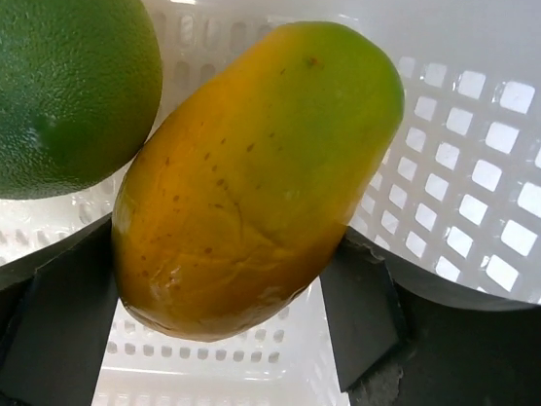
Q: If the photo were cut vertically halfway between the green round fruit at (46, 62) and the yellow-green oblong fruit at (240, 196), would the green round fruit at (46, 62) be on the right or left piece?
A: Left.
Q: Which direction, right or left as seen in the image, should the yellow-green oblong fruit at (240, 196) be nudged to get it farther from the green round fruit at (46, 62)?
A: Right.
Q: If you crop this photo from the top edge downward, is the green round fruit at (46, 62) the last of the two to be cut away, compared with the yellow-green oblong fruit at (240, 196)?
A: No.
